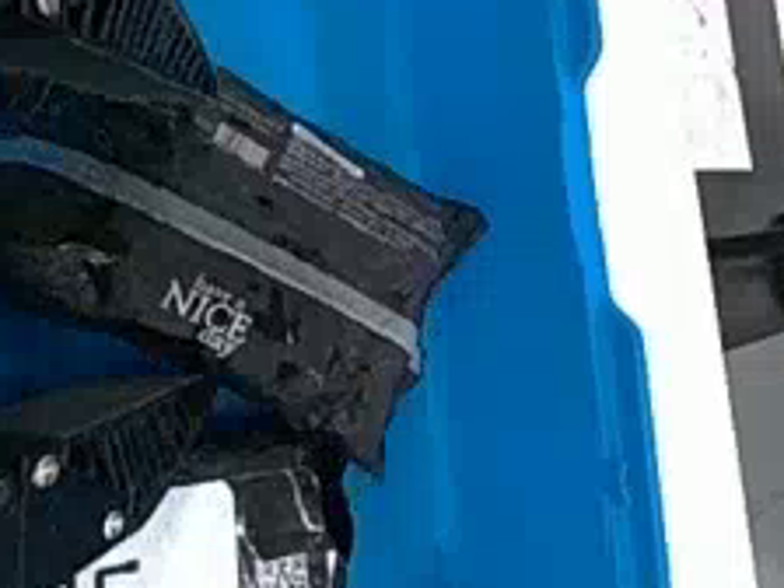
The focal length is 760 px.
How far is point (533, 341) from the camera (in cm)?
24.7
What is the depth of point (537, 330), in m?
0.246
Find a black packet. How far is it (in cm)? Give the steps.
Location: (190, 225)
Endpoints: (145, 348), (255, 91)
Apparent size = √((255 − 145)² + (348 − 91)²) = 280 px
Physical size ≈ 6.8 cm
Depth = focal length × physical size / apparent size = 760 × 6.8 / 280 = 18.5 cm
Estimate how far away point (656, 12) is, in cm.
41.2
